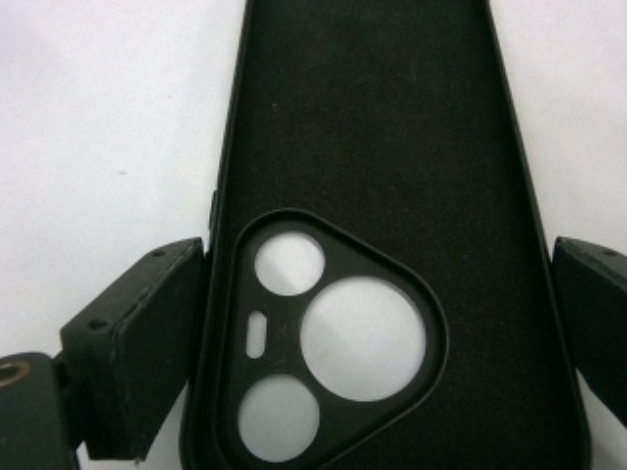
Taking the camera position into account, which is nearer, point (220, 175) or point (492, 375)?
point (492, 375)

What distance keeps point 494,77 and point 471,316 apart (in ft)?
0.240

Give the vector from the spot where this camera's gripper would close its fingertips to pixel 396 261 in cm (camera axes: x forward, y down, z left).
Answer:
(-1.8, -0.3, -0.3)

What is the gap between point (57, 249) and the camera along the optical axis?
4.54 inches

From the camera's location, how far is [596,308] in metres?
0.074

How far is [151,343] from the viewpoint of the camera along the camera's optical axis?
0.067 m

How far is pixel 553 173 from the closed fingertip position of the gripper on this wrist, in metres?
0.059

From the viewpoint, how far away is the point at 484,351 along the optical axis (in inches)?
3.35

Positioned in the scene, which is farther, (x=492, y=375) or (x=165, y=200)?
(x=165, y=200)

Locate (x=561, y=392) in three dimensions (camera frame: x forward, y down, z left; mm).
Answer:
(81, 31, -49)

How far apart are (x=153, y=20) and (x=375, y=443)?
151mm

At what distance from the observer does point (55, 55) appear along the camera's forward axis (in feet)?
0.480

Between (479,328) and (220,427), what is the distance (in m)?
0.056

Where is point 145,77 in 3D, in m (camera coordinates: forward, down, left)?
(0.140, -0.051, 0.054)

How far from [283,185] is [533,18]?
11.3 cm

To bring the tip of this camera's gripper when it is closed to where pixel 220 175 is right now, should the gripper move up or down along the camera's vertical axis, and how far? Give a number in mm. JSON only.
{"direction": "up", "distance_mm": 23}

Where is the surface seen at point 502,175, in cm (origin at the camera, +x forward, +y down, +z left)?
(10.1, -1.5, -4.6)

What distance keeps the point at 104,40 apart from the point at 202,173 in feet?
0.245

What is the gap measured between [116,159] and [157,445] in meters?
0.081

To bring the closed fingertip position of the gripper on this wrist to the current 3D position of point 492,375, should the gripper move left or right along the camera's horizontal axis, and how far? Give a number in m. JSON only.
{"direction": "right", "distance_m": 0.020}

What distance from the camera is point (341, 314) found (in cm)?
9.0

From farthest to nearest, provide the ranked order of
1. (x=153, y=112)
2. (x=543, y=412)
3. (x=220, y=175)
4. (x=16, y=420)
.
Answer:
(x=153, y=112)
(x=220, y=175)
(x=543, y=412)
(x=16, y=420)

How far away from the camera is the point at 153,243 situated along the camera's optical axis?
115mm

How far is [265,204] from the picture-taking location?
101 mm

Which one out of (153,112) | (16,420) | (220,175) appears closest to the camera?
(16,420)

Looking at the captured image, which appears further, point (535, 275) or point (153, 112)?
point (153, 112)

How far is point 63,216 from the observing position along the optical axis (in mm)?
120
